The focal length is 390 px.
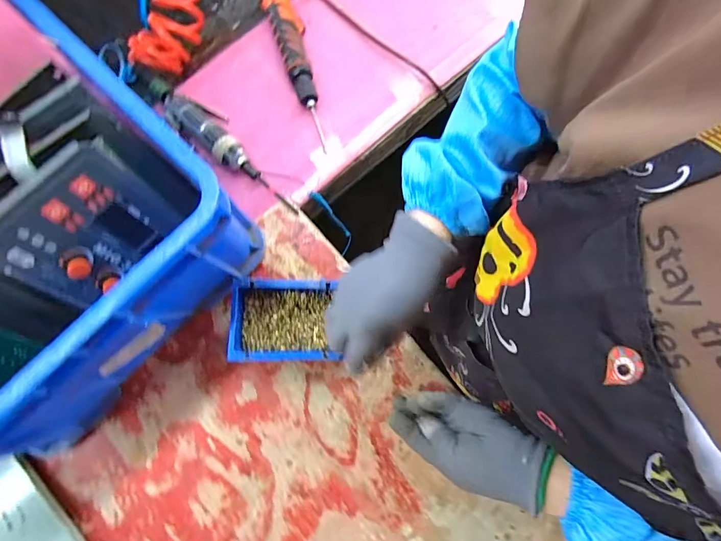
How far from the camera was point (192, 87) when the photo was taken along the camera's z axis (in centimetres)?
62.7

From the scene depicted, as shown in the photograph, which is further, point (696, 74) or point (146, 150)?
point (146, 150)

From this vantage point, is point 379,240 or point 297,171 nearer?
point 297,171

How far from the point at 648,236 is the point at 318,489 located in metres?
0.495

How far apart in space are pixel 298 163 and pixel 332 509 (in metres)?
0.500

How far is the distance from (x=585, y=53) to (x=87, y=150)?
411 mm

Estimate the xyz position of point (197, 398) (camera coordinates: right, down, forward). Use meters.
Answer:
(-0.224, 0.176, 0.533)

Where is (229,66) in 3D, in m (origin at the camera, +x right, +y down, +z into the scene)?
(-0.213, -0.331, 0.629)

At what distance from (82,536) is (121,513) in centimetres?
5.0

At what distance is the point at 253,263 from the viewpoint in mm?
551

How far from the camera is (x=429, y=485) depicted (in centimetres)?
51.4

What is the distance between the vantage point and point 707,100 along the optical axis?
0.158 meters

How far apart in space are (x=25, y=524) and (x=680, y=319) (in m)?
0.728

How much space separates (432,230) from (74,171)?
0.332 m

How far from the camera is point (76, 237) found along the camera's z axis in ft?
1.286

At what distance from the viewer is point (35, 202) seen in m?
0.353

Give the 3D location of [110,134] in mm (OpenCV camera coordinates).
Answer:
(-249, -135, 386)

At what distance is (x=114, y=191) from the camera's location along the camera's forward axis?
392 mm

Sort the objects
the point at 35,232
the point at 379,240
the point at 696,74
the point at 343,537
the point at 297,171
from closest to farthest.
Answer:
the point at 696,74 → the point at 35,232 → the point at 343,537 → the point at 297,171 → the point at 379,240

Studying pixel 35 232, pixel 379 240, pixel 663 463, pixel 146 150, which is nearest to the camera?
pixel 663 463

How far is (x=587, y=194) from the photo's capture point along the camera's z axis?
7.99 inches

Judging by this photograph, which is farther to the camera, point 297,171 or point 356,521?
point 297,171

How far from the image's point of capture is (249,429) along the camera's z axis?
529mm
